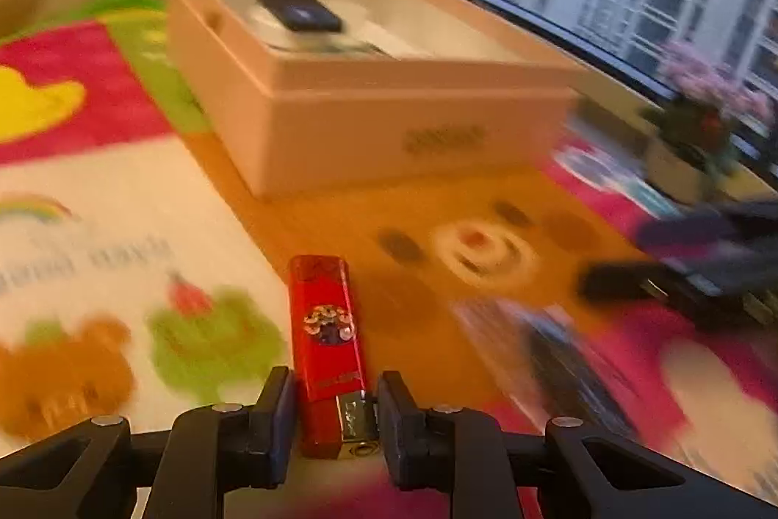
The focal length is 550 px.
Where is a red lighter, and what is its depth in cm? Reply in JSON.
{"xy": [336, 409], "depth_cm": 13.9}
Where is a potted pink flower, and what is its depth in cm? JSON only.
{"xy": [691, 150], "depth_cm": 148.2}
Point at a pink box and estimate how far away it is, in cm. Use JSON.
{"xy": [475, 93], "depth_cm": 26.1}
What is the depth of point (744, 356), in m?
0.214
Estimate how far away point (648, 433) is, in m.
0.174
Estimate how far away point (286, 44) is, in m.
0.329
